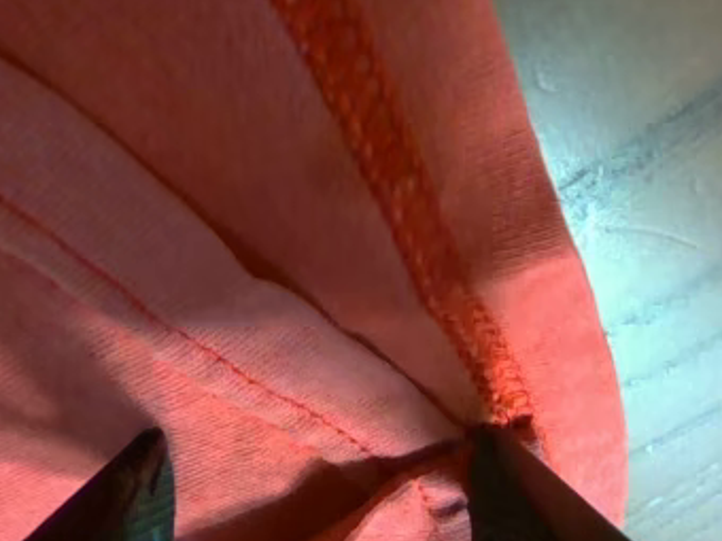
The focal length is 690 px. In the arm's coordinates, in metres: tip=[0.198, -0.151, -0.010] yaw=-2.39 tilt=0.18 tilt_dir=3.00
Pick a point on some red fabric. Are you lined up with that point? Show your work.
Red fabric: pixel (28, 234)
Spot straight below the gripper: (312, 464)
Gap right in the image: about -0.030 m
Gap up in the image: about 0.041 m
Image right, in the arm's axes = (cos(yaw), sin(yaw)) = (cos(-2.39), sin(-2.39)) = (-0.731, -0.683)
Image up, in the arm's axes = (-sin(yaw), cos(yaw)) = (0.683, -0.731)
Move = gap right * image right + gap up * image up = -0.030 * (-0.731, -0.683) + 0.041 * (0.683, -0.731) = (0.050, -0.009) m
Target = tip + move = (0.198, -0.151) + (0.050, -0.009) = (0.248, -0.160) m
Length of the move = sqrt(0.050^2 + (-0.009)^2) = 0.051 m
Lined up (within 0.02 m)? 0.051 >= 0.02, so no
